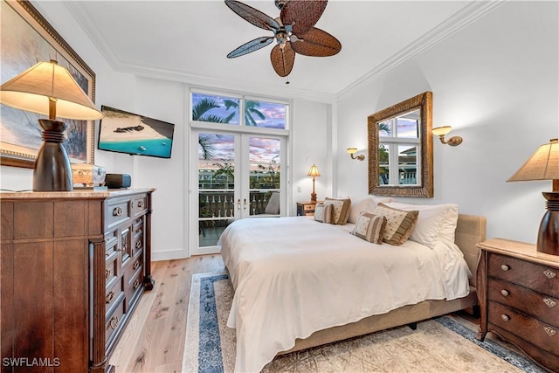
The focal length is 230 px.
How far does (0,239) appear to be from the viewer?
1066mm

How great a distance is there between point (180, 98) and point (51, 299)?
128 inches

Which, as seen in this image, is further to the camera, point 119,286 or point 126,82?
point 126,82

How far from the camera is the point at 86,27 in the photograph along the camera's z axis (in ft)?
7.82

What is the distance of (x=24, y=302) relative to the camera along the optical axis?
1109mm

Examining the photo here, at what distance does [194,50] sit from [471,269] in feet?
12.7

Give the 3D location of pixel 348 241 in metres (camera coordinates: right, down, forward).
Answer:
(0.61, 0.49, 2.01)

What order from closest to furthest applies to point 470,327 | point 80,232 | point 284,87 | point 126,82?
point 80,232 → point 470,327 → point 126,82 → point 284,87

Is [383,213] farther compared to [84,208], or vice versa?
[383,213]

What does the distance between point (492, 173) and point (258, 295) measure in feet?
7.69

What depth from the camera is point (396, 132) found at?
3096 millimetres

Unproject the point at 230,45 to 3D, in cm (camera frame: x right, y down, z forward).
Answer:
(-61, -173, 279)

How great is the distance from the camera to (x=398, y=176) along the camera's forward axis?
3045 millimetres

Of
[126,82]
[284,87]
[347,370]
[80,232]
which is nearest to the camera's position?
[80,232]

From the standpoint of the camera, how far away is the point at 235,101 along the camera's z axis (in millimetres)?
4137

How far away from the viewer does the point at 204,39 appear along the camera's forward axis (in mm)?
2662

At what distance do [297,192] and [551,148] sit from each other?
3324mm

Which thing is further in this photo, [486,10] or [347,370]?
[486,10]

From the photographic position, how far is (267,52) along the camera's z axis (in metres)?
2.92

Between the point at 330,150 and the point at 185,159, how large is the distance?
2685 millimetres

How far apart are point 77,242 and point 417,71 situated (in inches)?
143

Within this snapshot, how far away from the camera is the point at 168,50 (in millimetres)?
2885

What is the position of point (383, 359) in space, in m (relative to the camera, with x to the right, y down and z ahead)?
(0.72, 1.21, 1.58)
